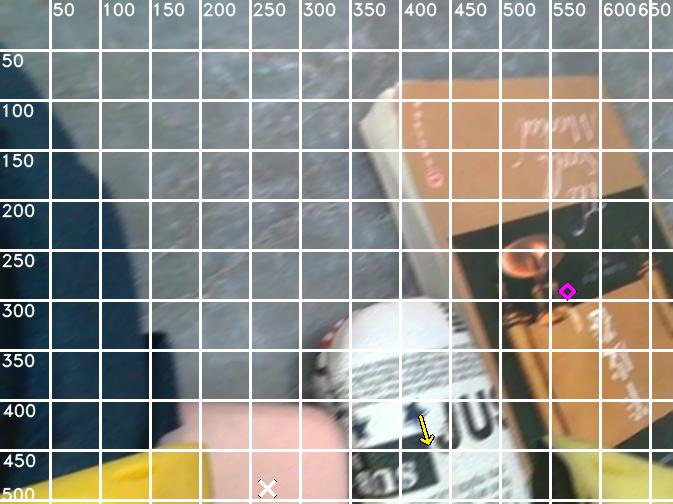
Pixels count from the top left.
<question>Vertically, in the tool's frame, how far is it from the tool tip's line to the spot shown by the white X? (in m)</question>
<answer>It's 0.059 metres down.</answer>
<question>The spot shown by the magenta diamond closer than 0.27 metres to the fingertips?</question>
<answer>yes</answer>
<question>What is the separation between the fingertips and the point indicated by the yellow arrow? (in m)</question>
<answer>0.094 metres from the fingertips.</answer>
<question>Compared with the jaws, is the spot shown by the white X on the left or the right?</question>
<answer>My answer: left.</answer>
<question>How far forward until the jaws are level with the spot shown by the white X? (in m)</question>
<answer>About 0.048 metres along the axis.</answer>
